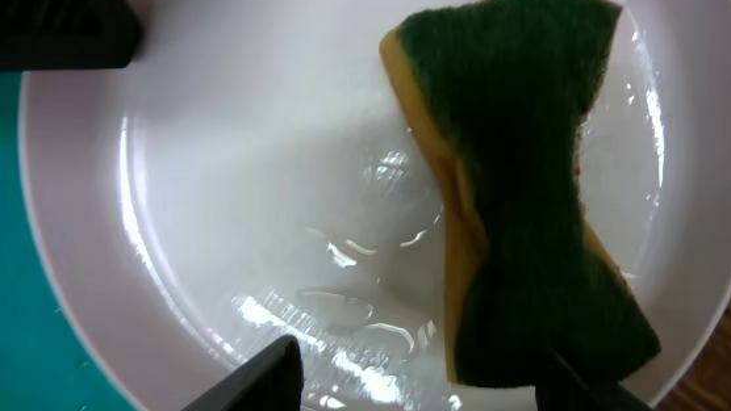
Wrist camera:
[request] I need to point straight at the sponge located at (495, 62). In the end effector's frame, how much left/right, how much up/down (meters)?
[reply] right 0.016; up 0.061
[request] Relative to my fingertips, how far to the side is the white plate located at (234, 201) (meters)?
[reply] left 0.056
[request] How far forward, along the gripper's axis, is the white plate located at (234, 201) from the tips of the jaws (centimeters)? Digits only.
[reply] 4.8
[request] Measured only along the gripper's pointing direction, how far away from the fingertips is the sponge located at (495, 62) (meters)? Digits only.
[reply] 0.019
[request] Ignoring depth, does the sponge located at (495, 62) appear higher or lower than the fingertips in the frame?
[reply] higher
